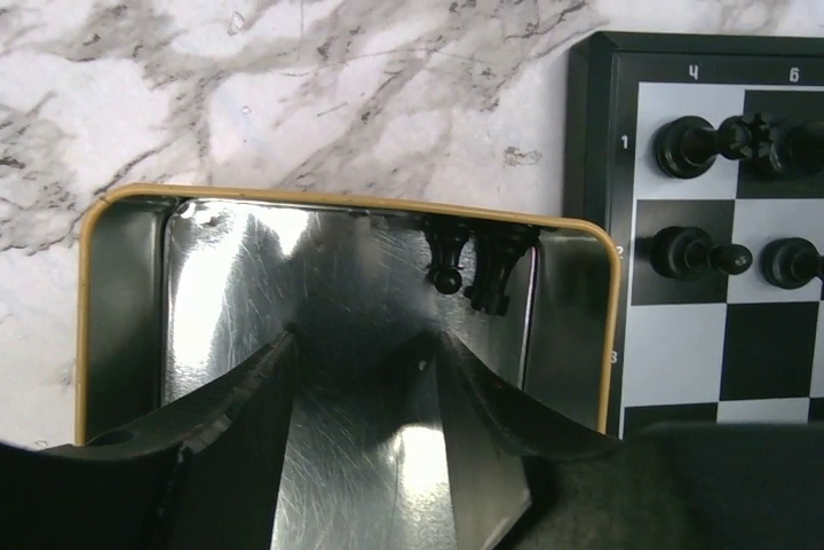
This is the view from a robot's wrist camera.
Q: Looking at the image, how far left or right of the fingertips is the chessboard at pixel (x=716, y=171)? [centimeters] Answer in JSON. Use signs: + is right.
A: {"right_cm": 10}
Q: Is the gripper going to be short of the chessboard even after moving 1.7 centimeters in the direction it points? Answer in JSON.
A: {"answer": true}
